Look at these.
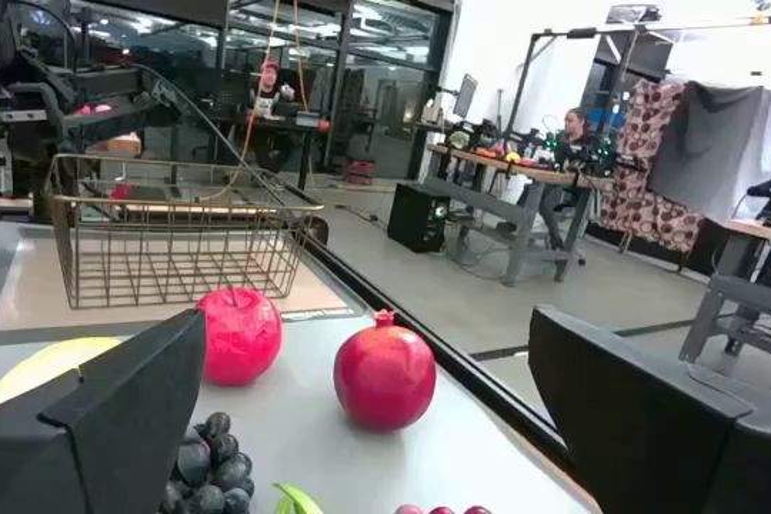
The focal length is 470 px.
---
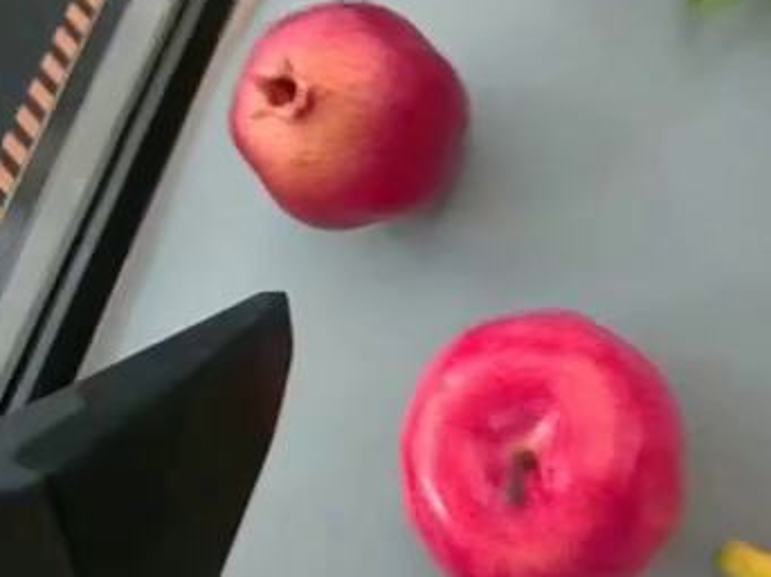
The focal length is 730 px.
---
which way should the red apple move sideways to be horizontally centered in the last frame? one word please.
Left

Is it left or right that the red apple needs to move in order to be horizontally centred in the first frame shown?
Right

